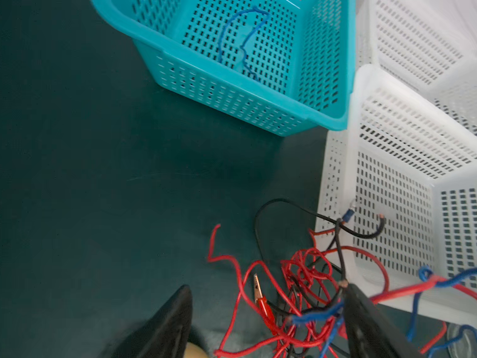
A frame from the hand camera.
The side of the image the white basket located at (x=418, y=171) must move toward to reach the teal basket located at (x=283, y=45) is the left.
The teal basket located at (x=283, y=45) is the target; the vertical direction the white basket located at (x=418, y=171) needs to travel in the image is up.
